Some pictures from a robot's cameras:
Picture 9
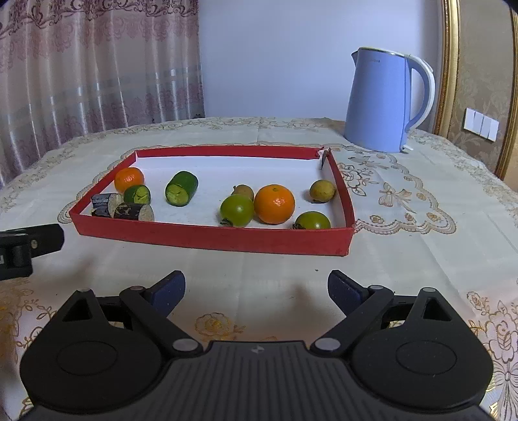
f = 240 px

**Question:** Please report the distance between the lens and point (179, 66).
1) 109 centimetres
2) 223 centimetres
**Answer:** 1)

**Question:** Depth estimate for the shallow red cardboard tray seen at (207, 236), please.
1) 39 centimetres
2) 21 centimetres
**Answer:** 2)

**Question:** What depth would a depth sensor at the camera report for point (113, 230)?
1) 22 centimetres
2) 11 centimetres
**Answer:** 1)

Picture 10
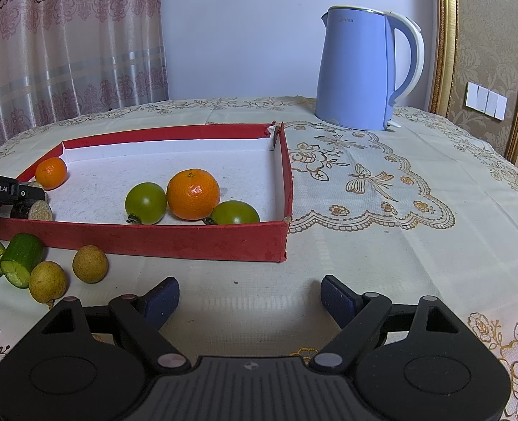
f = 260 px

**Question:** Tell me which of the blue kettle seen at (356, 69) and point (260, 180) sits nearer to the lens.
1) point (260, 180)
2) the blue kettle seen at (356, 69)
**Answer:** 1)

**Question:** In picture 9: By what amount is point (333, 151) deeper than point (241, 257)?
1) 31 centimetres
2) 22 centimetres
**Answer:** 2)

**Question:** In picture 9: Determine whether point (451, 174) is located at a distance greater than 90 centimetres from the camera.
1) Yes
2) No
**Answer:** 2)

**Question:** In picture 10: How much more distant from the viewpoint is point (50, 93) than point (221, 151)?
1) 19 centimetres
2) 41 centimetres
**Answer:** 2)

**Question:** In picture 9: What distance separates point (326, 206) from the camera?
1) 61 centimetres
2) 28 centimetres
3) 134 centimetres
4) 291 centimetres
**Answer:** 2)

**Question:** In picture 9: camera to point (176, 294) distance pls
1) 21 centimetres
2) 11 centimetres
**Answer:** 2)

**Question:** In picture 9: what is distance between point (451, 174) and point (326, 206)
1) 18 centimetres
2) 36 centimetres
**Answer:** 2)

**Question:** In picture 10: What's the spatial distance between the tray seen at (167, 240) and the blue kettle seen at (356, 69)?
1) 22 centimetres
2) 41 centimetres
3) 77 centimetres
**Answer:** 2)

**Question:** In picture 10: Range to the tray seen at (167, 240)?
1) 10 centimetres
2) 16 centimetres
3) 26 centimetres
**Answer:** 2)

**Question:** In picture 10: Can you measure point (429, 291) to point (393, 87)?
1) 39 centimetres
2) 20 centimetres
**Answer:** 1)

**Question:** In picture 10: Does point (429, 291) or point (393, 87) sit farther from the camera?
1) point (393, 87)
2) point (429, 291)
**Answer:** 1)

